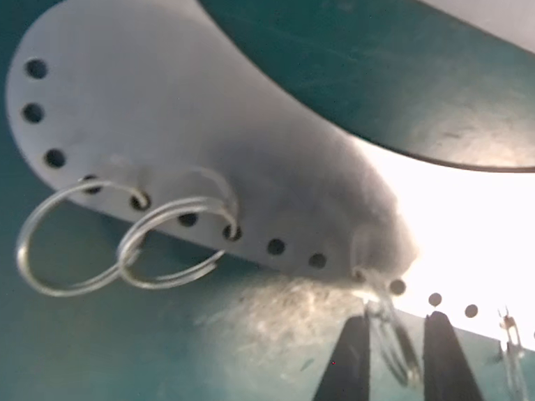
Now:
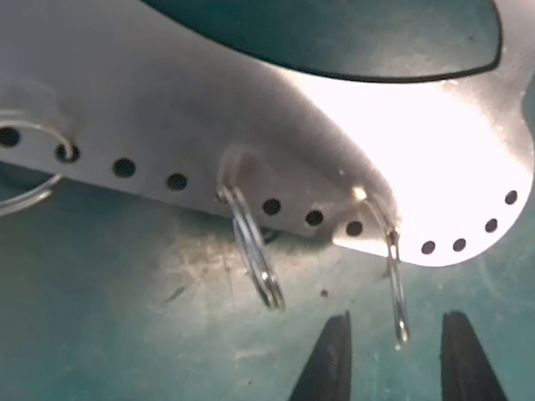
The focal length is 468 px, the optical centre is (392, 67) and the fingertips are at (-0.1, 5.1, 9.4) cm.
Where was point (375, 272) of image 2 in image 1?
[487, 355]
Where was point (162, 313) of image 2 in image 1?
[293, 383]
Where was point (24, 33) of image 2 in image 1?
[209, 131]
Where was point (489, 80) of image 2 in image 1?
out of view
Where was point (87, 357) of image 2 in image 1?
out of view
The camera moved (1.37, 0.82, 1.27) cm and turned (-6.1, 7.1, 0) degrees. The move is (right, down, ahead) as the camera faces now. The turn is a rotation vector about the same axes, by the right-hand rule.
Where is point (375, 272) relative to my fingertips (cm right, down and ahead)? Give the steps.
Match in image 1: (487, 355)
Lens distortion: small
With the camera's turn undone = (487, 355) rotated by (6.1, -7.1, 0) degrees = (424, 286)
Shift in x = 424 − 375 = 49 px
Pixels from centre = 424 − 392 = 32 px
Depth = (focal length × move right − pixels from centre × move ahead) / shift = (468 × 1.37 − 32 × 1.27) / 49 = (641.16 − 40.64) / 49 = 600.52 / 49 = 12.3 cm
Right of the camera ≈ -0.5 cm
Down from the camera ≈ 4.9 cm
Offset = (right, down, depth) − fingertips = (-0.5, 4.9, 12.3) − (-0.1, 5.1, 9.4) = (-0.4, -0.2, 2.9) cm
Would the fingertips close on that exact spot? no
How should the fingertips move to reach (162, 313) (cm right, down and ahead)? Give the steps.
Match in image 1: (293, 383)
Lens distortion: small
With the camera's turn undone = (293, 383) rotated by (6.1, -7.1, 0) degrees = (239, 324)
Shift in x = 239 − 162 = 77 px
Pixels from centre = 239 − 392 = -153 px
Depth = (focal length × move right − pixels from centre × move ahead) / shift = (468 × 1.37 − (-153) × 1.27) / 77 = (641.16 − (-194.31)) / 77 = 835.47 / 77 = 10.9 cm
Right of the camera ≈ -5.3 cm
Down from the camera ≈ 5.2 cm
Offset = (right, down, depth) − fingertips = (-5.3, 5.2, 10.9) − (-0.1, 5.1, 9.4) = (-5.2, 0.1, 1.5) cm
Would the fingertips close on that exact spot? no
